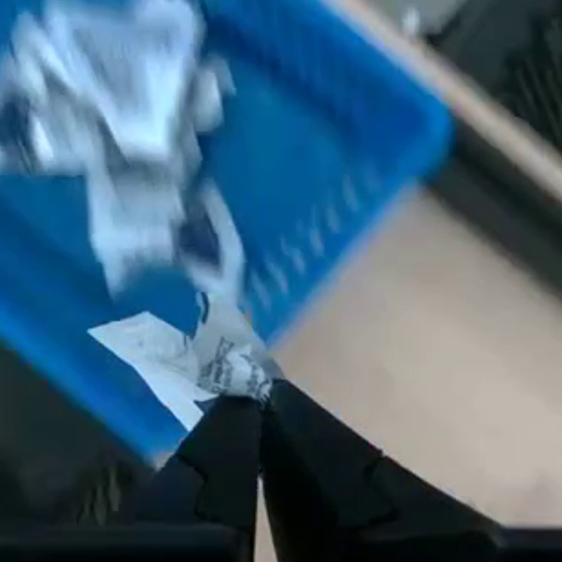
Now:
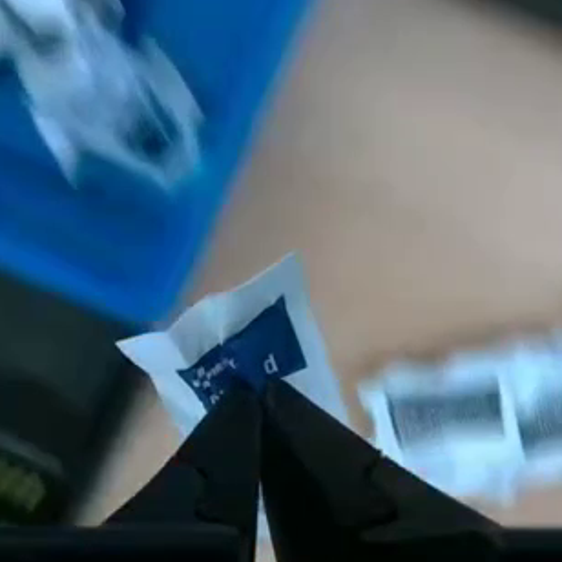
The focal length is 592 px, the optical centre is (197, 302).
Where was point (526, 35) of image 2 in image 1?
[526, 278]
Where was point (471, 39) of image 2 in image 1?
[481, 268]
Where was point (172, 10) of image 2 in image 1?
[237, 171]
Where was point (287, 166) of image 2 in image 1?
[300, 329]
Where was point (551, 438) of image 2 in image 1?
out of view
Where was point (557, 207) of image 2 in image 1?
[524, 428]
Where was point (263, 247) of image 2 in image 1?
hidden
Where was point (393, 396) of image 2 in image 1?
out of view
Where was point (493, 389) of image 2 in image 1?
out of view
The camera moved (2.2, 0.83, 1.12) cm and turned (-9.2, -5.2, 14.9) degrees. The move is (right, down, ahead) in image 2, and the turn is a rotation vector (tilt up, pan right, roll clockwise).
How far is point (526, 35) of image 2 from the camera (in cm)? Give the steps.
Same point in image 1: (526, 278)
Lens distortion: small
Corrected for the turn = (526, 278) rotated by (9.2, 5.2, -14.9) degrees = (580, 78)
Parallax in x = 580 - 526 = 54 px
Pixels from centre = 580 - 197 = 383 px
Depth = (focal length * move right - pixels from centre * move ahead) / parallax = (592 * 2.2 - 383 * 1.12) / 54 = (1302.4 - 428.96) / 54 = 873.44 / 54 = 16.2 cm
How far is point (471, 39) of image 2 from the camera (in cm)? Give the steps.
Same point in image 1: (481, 268)
Lens distortion: small
Corrected for the turn = (481, 268) rotated by (9.2, 5.2, -14.9) degrees = (528, 81)
Parallax in x = 528 - 471 = 57 px
Pixels from centre = 528 - 197 = 331 px
Depth = (focal length * move right - pixels from centre * move ahead) / parallax = (592 * 2.2 - 331 * 1.12) / 57 = (1302.4 - 370.72) / 57 = 931.68 / 57 = 16.3 cm
